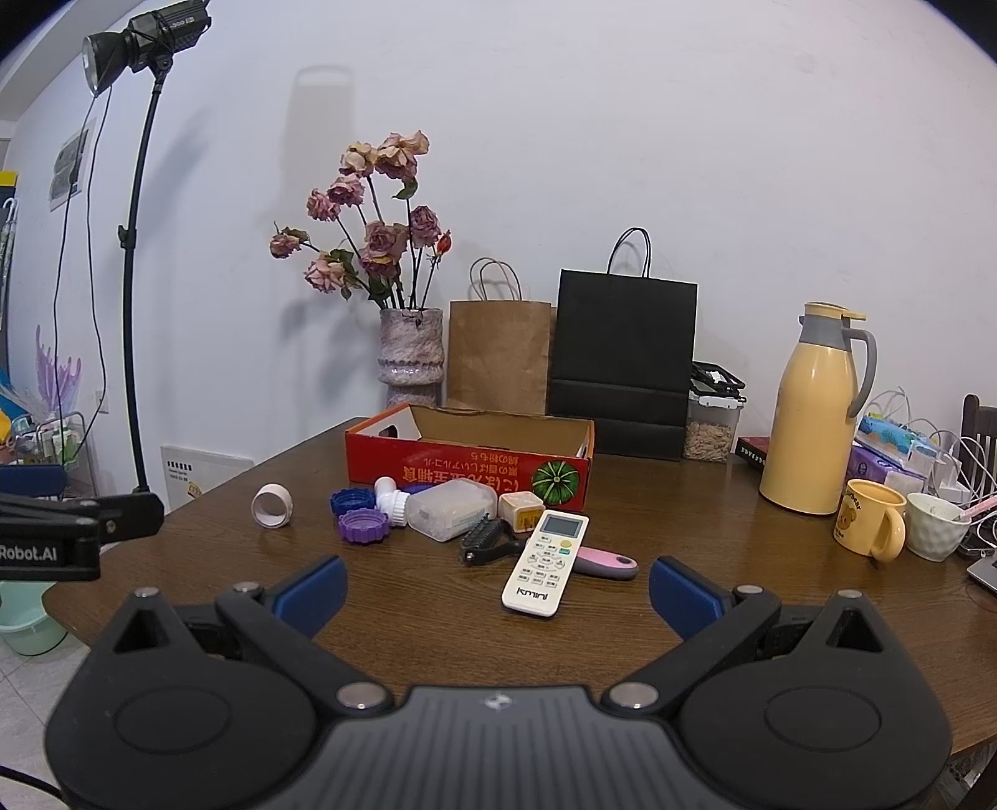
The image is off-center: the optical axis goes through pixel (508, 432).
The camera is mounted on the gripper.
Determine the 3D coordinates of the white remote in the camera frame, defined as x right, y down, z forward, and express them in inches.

(1.3, 4.3, 14.9)

